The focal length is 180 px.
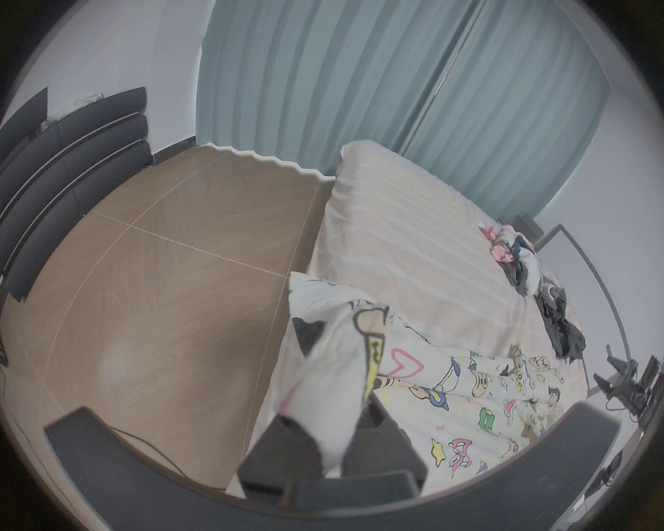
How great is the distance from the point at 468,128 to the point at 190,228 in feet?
5.971

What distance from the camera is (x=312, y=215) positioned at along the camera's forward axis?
3.293 feet

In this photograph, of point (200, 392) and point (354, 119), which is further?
point (354, 119)

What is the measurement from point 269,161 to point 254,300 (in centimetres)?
121.3

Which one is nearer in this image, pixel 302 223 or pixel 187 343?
pixel 187 343

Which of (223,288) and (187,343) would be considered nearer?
(187,343)

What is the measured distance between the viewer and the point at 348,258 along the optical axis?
0.873 ft

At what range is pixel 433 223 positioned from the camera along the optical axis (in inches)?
17.20

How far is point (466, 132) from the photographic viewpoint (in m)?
0.911

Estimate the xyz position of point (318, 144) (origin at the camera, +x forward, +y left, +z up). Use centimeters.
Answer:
(120.4, 10.0, 91.7)

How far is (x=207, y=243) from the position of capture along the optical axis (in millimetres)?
654

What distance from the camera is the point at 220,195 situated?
85.7cm

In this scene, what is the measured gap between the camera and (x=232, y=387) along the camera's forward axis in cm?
40.3

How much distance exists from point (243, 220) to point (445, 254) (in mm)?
833

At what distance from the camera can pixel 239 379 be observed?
42.3 cm

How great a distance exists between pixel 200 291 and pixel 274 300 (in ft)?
0.870

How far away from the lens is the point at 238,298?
0.573 meters

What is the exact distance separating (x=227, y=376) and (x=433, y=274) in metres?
0.575

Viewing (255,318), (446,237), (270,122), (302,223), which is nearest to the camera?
(446,237)

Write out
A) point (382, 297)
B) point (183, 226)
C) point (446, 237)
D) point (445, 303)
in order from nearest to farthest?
point (382, 297) → point (445, 303) → point (446, 237) → point (183, 226)

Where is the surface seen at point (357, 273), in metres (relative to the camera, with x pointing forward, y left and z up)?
(0.241, -0.036, -0.012)

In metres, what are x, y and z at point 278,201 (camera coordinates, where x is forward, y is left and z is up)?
(0.982, 0.308, 0.368)

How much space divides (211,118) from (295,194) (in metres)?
1.022
